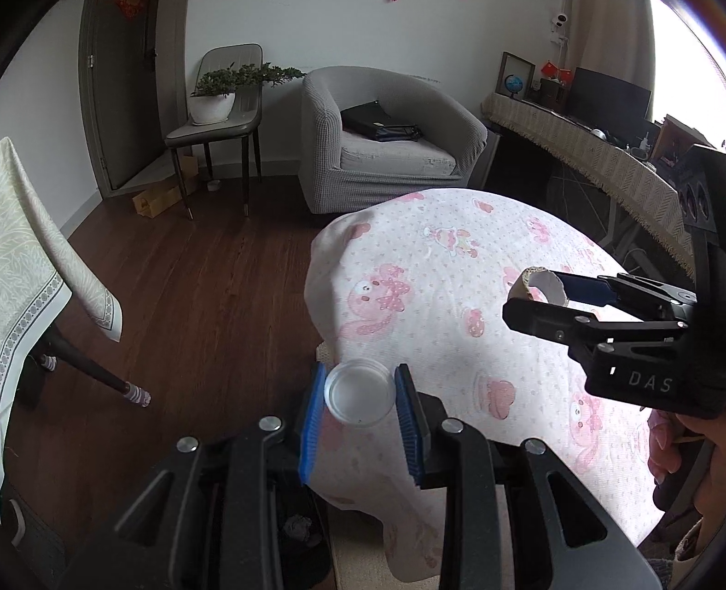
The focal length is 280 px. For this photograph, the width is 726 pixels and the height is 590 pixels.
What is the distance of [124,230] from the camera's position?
3.523 ft

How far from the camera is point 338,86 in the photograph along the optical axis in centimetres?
106.6

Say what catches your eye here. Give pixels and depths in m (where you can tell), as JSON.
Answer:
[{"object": "dark bin", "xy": [298, 533], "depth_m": 0.409}, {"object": "tablecloth", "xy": [523, 363], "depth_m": 0.183}, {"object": "clear plastic lid", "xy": [358, 398]}]

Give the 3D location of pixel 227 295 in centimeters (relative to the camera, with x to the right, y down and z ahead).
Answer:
(-45.0, 0.0, 86.4)

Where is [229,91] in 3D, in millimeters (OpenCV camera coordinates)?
(-532, -825, 826)

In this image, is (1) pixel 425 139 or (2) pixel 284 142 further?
(2) pixel 284 142

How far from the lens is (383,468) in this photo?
0.423 feet

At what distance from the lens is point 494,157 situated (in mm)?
1296

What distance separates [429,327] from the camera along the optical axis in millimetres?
197

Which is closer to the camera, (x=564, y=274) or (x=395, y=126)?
(x=564, y=274)

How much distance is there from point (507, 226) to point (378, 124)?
976mm

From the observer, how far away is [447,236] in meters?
0.284

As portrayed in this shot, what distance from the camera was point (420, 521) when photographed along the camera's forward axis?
112 millimetres

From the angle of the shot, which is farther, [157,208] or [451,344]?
[157,208]

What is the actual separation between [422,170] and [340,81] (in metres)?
0.633

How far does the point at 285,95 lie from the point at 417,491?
161.8 cm

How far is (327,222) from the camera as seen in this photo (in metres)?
1.203

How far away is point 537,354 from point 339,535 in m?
0.552
